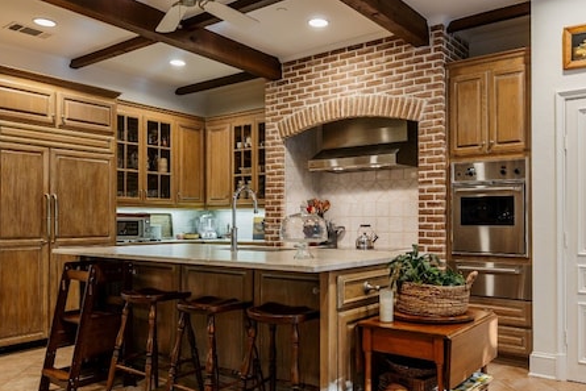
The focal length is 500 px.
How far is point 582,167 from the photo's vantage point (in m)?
3.54

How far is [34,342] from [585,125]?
4988 millimetres

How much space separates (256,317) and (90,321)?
4.87ft

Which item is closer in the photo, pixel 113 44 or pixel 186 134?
pixel 113 44

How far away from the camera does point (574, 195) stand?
141 inches

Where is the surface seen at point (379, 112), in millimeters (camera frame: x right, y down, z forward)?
(813, -769, 4700)

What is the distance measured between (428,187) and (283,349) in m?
2.09

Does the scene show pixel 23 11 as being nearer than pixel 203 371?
No

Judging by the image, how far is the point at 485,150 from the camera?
4080 mm

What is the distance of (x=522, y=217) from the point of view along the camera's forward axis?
152 inches

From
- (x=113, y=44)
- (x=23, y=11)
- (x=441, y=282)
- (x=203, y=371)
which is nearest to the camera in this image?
(x=441, y=282)

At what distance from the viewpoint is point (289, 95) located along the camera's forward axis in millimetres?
5392

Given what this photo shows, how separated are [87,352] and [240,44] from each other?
3078mm

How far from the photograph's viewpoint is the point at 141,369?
146 inches

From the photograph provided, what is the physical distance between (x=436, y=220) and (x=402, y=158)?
0.76 metres

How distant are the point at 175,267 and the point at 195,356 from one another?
669 mm

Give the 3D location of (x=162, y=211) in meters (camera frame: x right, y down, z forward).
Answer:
(-1.70, 0.21, 6.67)

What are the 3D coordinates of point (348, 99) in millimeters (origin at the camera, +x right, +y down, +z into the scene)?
(539, -925, 4899)

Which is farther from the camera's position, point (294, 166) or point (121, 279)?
point (294, 166)

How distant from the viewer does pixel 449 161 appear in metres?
4.29

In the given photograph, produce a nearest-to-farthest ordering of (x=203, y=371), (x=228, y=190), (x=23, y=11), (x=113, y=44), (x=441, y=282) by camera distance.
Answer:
1. (x=441, y=282)
2. (x=203, y=371)
3. (x=23, y=11)
4. (x=113, y=44)
5. (x=228, y=190)

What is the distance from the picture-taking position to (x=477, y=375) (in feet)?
8.62

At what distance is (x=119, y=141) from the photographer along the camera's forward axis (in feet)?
19.3
